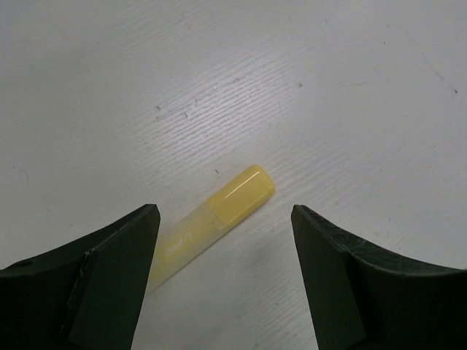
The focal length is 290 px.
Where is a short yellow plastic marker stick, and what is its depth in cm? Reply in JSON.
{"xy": [237, 197], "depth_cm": 18.1}
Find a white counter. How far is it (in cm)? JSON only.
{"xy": [343, 87], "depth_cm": 20.7}
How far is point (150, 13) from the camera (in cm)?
19.7
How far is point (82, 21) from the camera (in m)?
0.191
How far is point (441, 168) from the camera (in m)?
0.209
